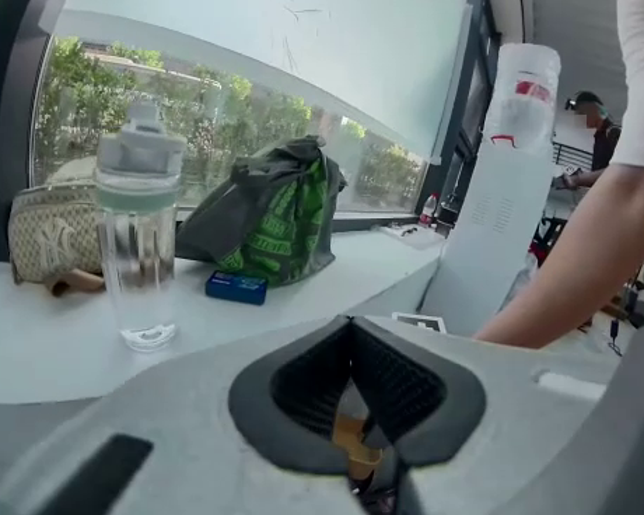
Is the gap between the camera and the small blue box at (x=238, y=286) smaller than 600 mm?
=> Yes
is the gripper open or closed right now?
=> The black jaws look mostly closed, with their tips touching or nearly touching.
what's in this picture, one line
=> A wrist-camera view of a gripper in front of a white window ledge holding a water bottle and bags, with a water dispenser and people to the right.
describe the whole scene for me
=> A gripper with black jaws is in the foreground, facing a white ledge under a window with greenery outside. On the ledge are a clear water bottle, a patterned bag with an NY logo, a dark bag with a green panel and a small blue box. To the right there's a white water dispenser with a large clear jug on top, someone's bare arm and another person in the background.
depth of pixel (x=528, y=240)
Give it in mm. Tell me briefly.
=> Seen from the camera, pixel (x=528, y=240) lies at a depth of 533 mm.
